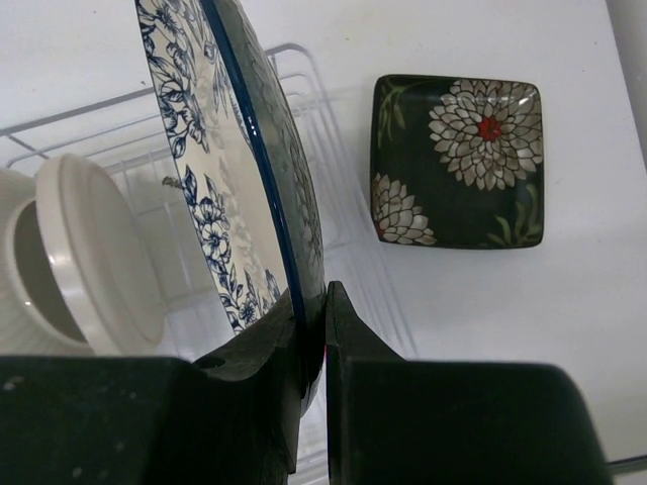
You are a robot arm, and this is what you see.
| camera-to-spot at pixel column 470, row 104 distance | 46 cm |
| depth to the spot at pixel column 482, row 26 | 48 cm |
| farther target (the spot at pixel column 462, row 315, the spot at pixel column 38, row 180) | the spot at pixel column 462, row 315 |
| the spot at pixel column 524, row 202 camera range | 44 cm |
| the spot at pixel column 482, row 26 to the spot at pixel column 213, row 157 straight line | 41 cm |
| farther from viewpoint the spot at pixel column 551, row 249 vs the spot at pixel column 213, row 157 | the spot at pixel column 551, row 249 |
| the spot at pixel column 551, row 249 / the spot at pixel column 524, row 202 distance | 7 cm |
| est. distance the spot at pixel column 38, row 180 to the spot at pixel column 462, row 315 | 41 cm |
